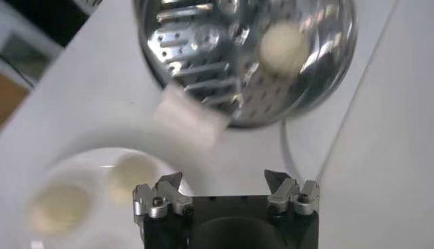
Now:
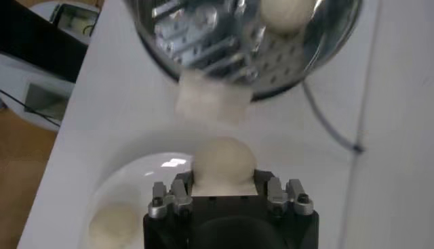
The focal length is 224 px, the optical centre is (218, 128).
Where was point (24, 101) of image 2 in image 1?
[1, 50]
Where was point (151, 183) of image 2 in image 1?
[106, 175]
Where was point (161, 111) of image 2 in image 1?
[136, 111]
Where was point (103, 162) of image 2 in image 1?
[65, 143]
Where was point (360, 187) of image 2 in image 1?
hidden
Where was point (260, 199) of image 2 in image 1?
on the gripper
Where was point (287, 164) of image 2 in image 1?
hidden
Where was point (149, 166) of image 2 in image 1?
[109, 160]
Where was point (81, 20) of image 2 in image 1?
out of view
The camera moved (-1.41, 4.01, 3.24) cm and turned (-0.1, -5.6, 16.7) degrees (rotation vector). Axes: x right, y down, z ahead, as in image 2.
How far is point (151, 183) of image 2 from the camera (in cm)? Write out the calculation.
In image 1: (106, 175)
Lens distortion: small
Without the rotation = (106, 175) rotated by (0.1, 5.6, -16.7) degrees = (149, 199)
Disparity in y = 199 - 183 = 16 px
Pixels from centre = 199 - 128 = 71 px
Depth = (focal length * move down - pixels from centre * move ahead) / disparity = (224 * 4.01 - 71 * 3.24) / 16 = (898.24 - 230.04) / 16 = 668.2 / 16 = 41.8 cm
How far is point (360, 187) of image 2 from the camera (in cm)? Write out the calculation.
In image 1: hidden, so can't triangulate
Depth by eye ≈ 44.7 cm
